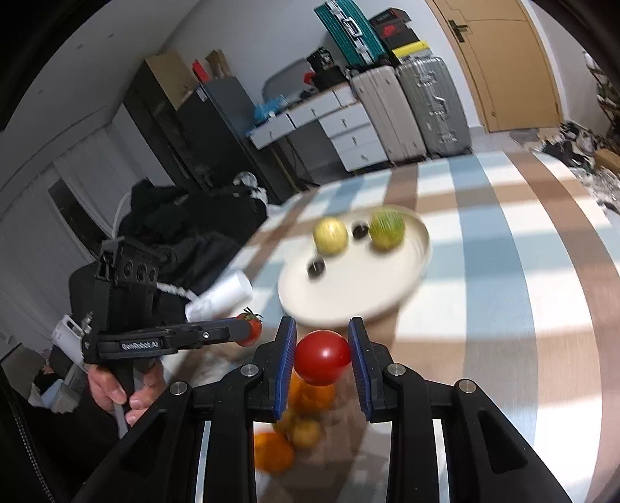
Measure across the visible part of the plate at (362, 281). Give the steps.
Physical size ≈ 20.6 cm
Edges: (277, 289), (430, 243)
Size in pixels = sqrt((430 - 277)^2 + (289 - 243)^2) = 160 px
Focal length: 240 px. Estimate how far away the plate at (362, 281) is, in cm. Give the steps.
Distance = focal length * physical size / size in pixels = 240 * 20.6 / 160 = 30.9 cm
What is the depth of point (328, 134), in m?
1.771
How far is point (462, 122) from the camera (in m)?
1.290
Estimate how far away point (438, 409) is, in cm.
6.3
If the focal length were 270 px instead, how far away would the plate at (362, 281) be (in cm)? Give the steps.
Distance = focal length * physical size / size in pixels = 270 * 20.6 / 160 = 34.8 cm
